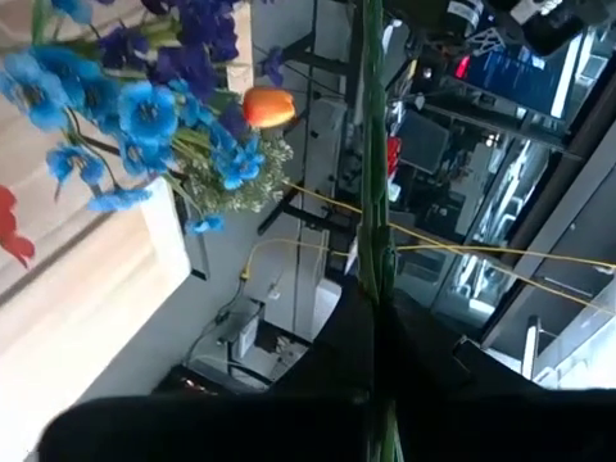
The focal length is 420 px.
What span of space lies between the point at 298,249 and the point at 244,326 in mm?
1216

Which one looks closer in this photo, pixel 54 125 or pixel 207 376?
pixel 54 125

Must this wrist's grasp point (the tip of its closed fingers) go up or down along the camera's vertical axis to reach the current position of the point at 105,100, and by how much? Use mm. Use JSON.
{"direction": "up", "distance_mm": 91}

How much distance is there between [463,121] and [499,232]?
1312 millimetres

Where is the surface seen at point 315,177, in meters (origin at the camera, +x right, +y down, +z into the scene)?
(0.081, -0.526, 4.129)

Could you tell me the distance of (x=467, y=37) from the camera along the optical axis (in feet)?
1.449

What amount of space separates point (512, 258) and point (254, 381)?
2.907 metres

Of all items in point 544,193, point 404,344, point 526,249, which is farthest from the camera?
point 526,249

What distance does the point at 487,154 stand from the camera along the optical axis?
3.867m

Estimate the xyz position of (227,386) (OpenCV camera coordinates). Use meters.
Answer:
(-0.572, 1.129, 3.054)

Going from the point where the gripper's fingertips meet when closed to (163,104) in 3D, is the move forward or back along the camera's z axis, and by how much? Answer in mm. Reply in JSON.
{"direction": "forward", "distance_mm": 138}

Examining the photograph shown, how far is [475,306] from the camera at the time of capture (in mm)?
4970

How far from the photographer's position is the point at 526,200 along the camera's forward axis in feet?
12.887

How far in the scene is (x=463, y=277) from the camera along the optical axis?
189.83 inches

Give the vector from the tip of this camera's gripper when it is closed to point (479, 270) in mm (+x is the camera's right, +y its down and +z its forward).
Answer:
(1970, 436, 4542)

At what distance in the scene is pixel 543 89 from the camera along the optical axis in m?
1.005

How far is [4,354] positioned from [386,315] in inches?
17.33

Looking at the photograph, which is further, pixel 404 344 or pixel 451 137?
pixel 451 137

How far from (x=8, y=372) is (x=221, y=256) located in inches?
103.46

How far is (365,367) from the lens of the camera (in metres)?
0.064

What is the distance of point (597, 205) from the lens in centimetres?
345.1

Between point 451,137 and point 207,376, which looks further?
point 451,137

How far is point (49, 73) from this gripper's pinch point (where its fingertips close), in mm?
195

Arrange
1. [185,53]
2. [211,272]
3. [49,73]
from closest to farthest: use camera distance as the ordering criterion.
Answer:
[49,73] → [185,53] → [211,272]

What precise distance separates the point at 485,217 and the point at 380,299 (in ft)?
15.005

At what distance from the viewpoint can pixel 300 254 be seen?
15.601 ft

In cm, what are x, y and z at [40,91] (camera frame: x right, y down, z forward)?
(-12.4, -6.5, 20.3)
